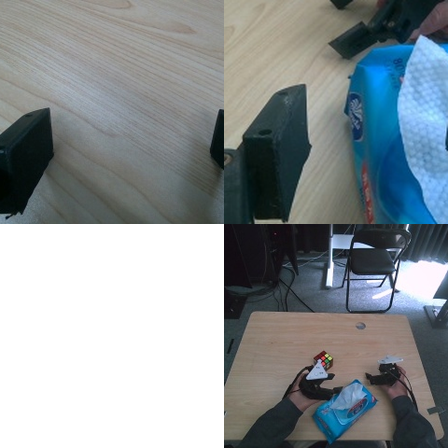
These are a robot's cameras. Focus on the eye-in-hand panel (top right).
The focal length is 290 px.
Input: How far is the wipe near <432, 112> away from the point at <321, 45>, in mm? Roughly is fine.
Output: ~170 mm.
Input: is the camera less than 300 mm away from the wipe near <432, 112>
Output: Yes.
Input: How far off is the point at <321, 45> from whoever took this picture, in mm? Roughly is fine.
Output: ~291 mm.
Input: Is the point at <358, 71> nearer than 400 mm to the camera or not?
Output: Yes.
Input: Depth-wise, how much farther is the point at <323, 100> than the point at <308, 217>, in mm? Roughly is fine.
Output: ~57 mm.
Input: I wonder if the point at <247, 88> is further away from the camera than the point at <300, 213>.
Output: Yes.
